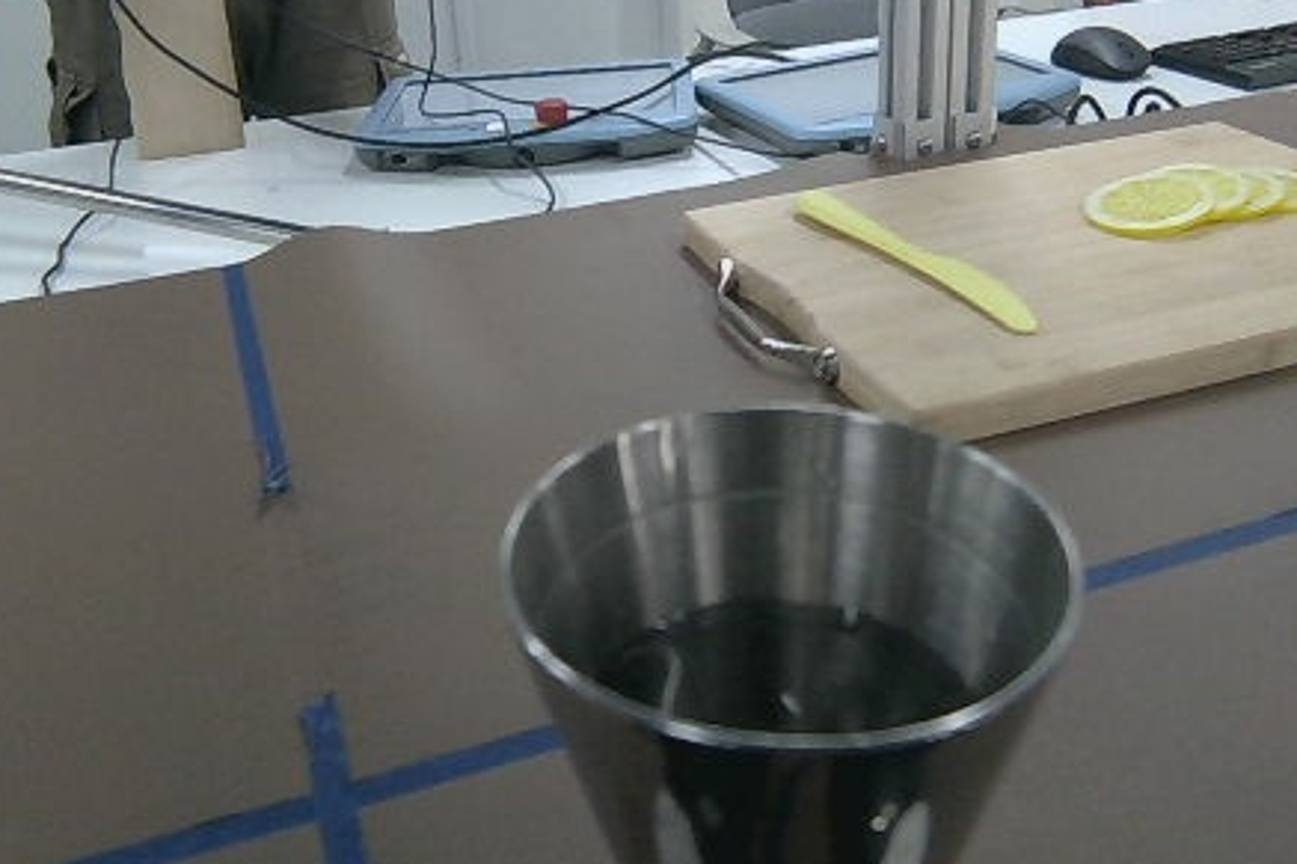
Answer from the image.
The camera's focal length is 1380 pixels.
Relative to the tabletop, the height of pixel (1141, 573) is zero millimetres.
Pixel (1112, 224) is twenty-three millimetres above the tabletop.
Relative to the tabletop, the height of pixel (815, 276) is nineteen millimetres.
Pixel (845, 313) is nineteen millimetres above the tabletop.
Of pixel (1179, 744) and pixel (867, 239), pixel (1179, 744) is lower.
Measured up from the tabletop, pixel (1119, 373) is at fifteen millimetres.
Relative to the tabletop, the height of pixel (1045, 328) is eighteen millimetres.
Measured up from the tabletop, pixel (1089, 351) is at nineteen millimetres.
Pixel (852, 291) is nineteen millimetres above the tabletop.
